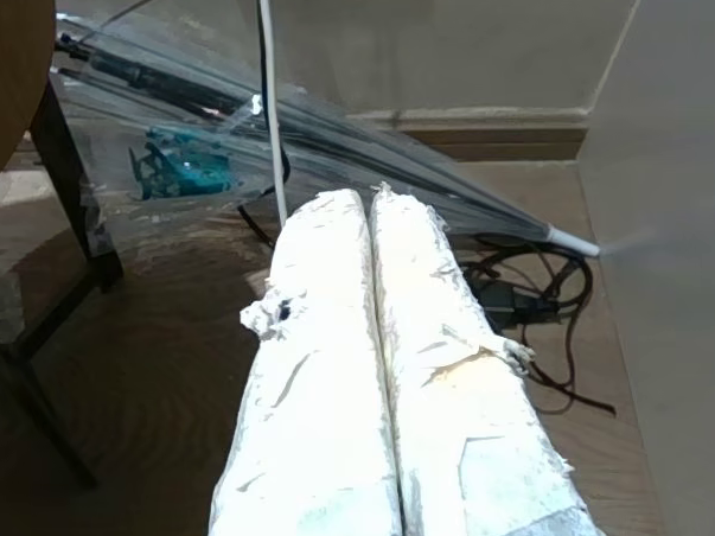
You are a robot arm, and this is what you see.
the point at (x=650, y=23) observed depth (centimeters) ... 71.5
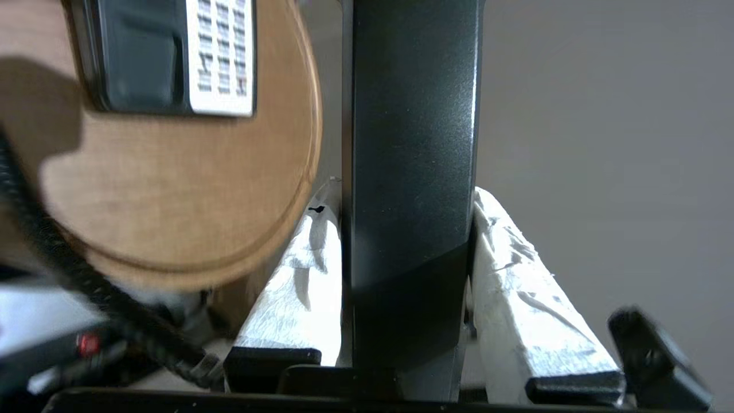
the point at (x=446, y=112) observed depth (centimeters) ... 10.6
